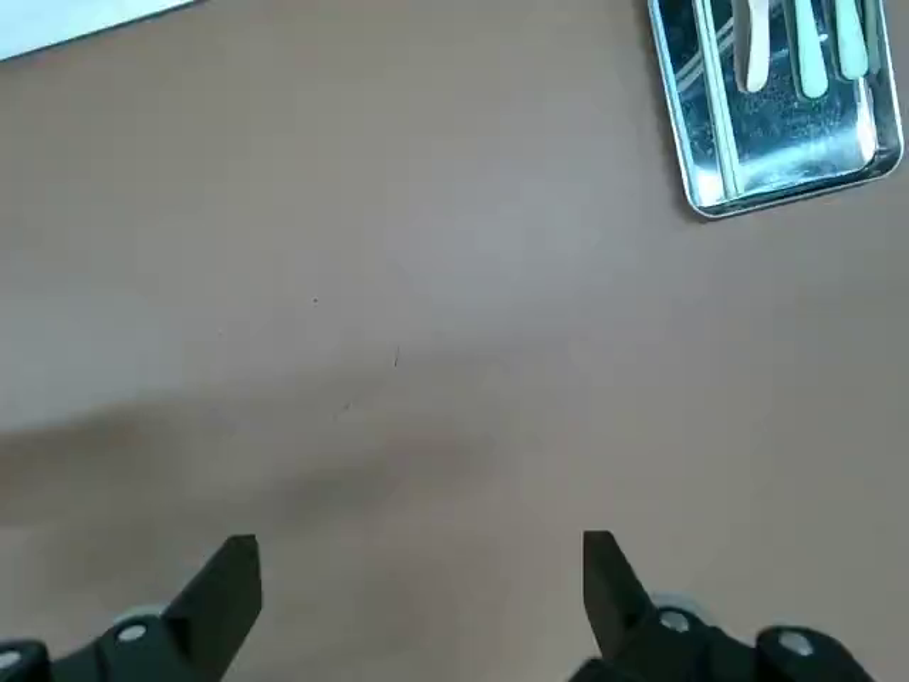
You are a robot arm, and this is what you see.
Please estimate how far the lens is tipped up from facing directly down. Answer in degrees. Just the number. 5
